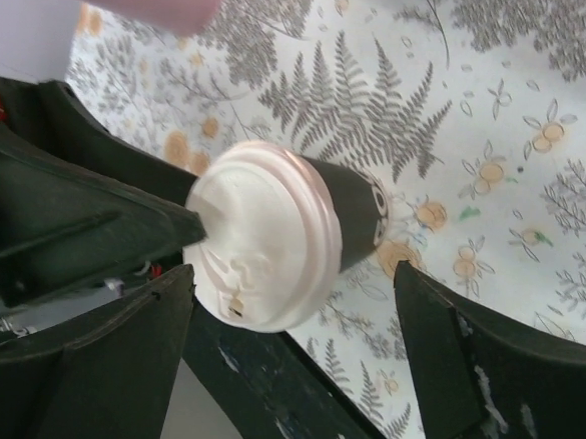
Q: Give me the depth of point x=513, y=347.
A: Around 0.072 meters.
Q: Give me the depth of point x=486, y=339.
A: Around 0.079 meters.
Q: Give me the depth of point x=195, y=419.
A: Around 0.428 meters.
